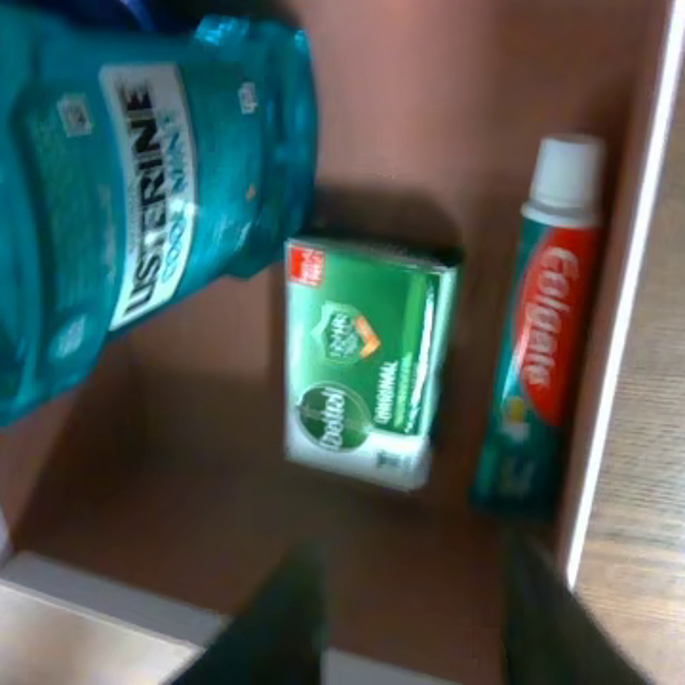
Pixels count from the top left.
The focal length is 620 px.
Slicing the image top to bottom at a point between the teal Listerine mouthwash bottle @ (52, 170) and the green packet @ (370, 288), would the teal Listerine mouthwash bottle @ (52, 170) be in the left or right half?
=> left
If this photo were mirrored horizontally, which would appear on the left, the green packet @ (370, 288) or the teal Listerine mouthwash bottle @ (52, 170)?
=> the green packet
